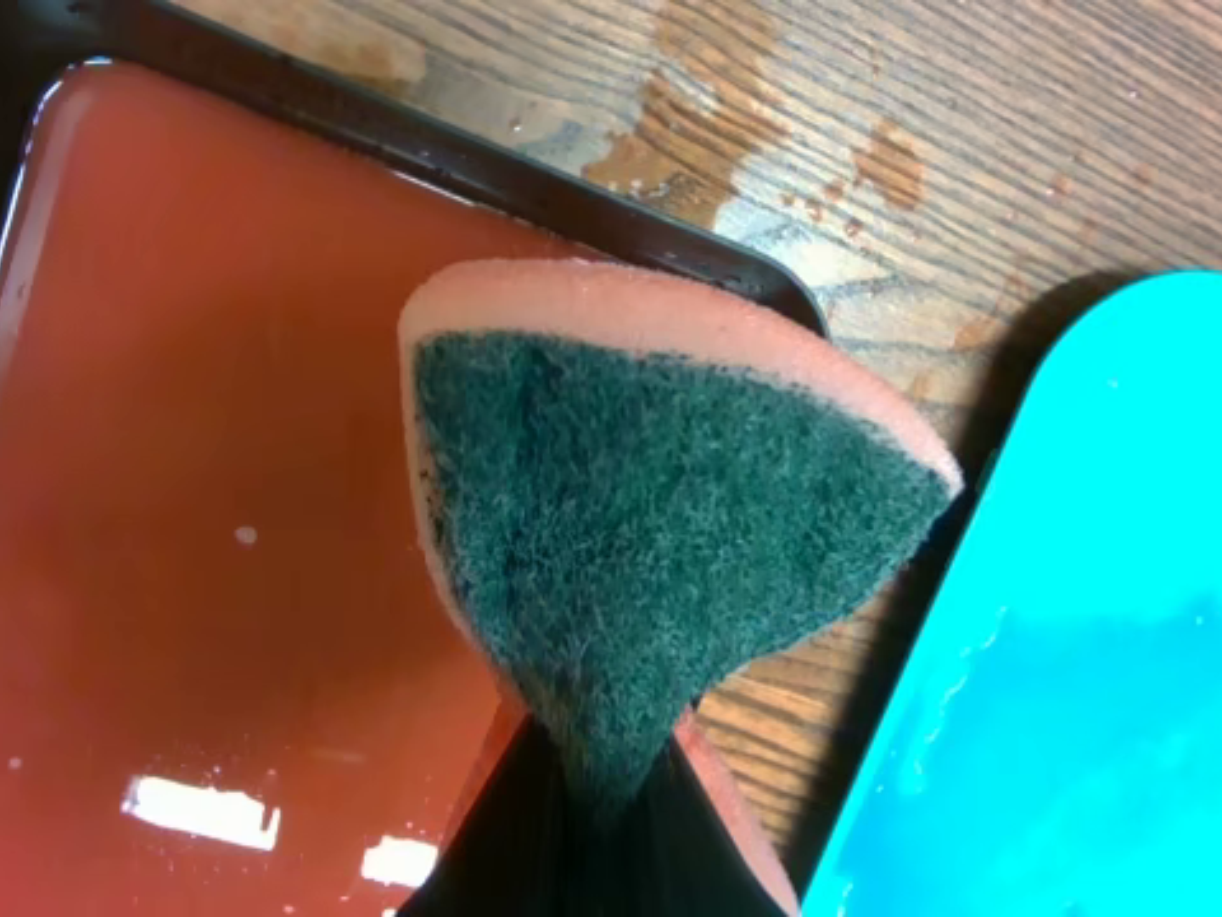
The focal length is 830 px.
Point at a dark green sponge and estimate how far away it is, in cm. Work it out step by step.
Position in the image: (681, 510)
Edges: (499, 328), (772, 651)
Span in the image = √((772 − 499)² + (651 − 328)²) = 423 px
Real span ≈ 4.0 cm
Depth = focal length × real span / span in the image = 830 × 4.0 / 423 = 7.8 cm
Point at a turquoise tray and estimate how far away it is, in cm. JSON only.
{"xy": [1134, 760], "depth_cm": 25.7}
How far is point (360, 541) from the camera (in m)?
0.209
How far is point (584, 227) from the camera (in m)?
0.198
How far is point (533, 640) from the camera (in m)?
0.077
